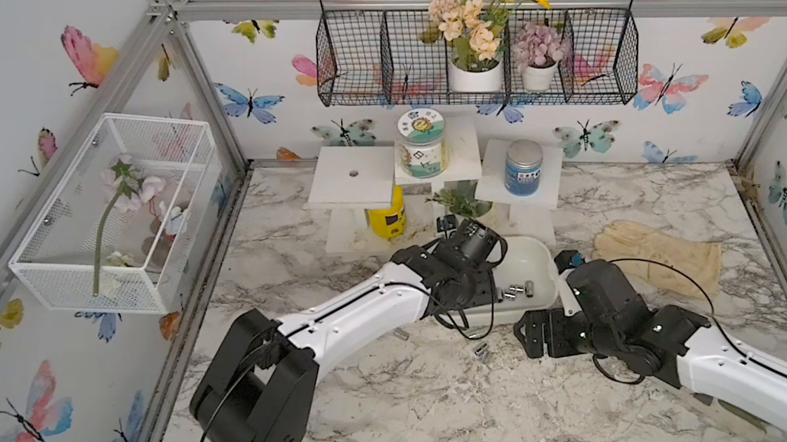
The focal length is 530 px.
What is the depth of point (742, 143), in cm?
122.5
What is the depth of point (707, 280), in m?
1.04
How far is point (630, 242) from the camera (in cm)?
108.4
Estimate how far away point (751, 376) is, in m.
0.52
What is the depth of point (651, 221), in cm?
113.5
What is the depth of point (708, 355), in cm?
54.5
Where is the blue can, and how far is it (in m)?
(522, 162), 0.906 m
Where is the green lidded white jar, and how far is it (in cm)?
(421, 131), 84.1 cm
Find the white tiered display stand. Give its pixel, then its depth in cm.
(346, 183), 99.2 cm
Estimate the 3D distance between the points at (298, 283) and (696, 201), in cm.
86.4
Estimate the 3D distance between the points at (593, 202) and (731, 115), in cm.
36.2
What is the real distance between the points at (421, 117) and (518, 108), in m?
0.37
